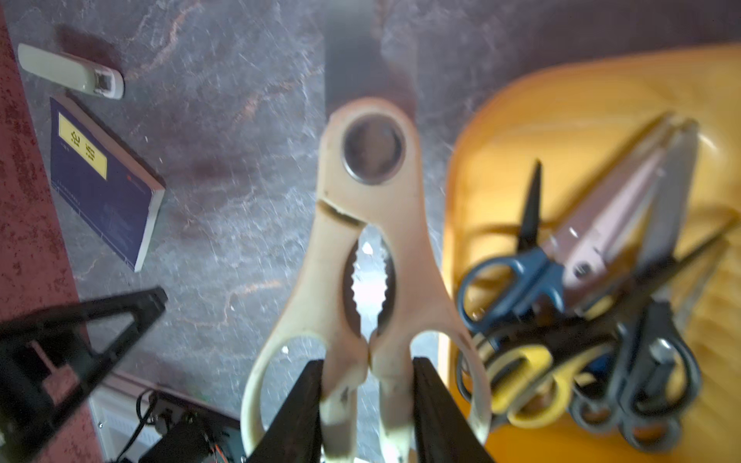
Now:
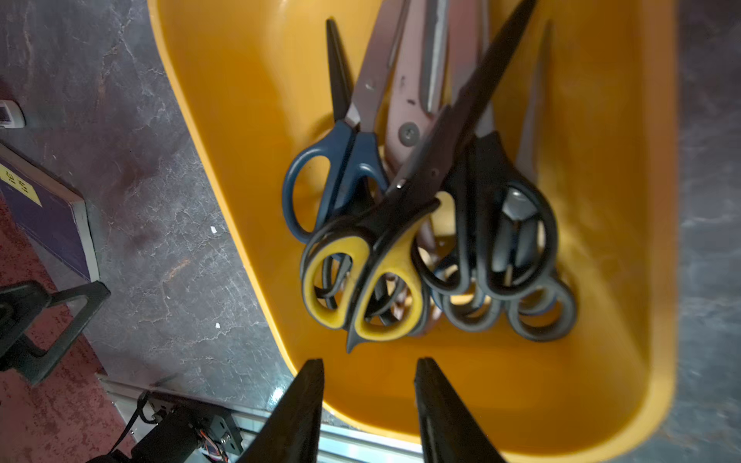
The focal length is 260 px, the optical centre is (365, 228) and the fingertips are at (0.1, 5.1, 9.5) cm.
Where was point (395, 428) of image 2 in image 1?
out of view
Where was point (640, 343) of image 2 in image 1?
out of view
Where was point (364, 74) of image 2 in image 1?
[571, 222]
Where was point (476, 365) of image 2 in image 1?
[586, 456]
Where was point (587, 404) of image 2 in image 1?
out of view
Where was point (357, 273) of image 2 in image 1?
[531, 374]
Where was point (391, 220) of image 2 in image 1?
[571, 342]
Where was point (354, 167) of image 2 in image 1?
[541, 286]
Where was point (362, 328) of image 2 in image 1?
[513, 415]
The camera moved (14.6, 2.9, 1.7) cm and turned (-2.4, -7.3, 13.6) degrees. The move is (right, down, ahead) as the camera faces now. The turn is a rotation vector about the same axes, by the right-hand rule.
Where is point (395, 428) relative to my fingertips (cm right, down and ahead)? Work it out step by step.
Match in image 1: out of view, so can't triangulate
Depth by eye ≈ 13.7 cm
Right of the camera ≈ 1.5 cm
Down from the camera ≈ 9.9 cm
Offset = (right, down, depth) - fingertips = (1.5, 9.9, 13.7) - (0.1, 5.1, 9.5) = (1.4, 4.8, 4.2) cm
Between the fingers? no
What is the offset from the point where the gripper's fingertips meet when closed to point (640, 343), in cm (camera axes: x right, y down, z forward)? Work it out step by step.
Match in image 1: out of view, so can't triangulate
Depth by eye ≈ 8.4 cm
Right of the camera ≈ 8.9 cm
Down from the camera ≈ 3.5 cm
Offset = (right, down, depth) - fingertips = (8.9, 3.5, 8.4) - (0.1, 5.1, 9.5) = (8.8, -1.6, -1.1) cm
Between the fingers? no
